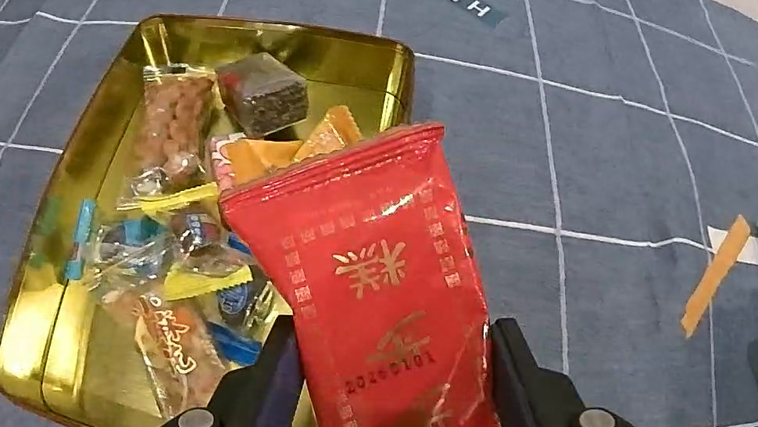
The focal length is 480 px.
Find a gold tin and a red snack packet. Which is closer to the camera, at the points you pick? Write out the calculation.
Gold tin: pixel (68, 365), depth ~ 20.1 cm
Red snack packet: pixel (359, 235), depth ~ 10.6 cm
Depths: 10.6 < 20.1
Closer: red snack packet
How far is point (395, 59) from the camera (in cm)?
27.8
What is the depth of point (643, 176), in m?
0.319
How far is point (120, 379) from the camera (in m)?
0.206
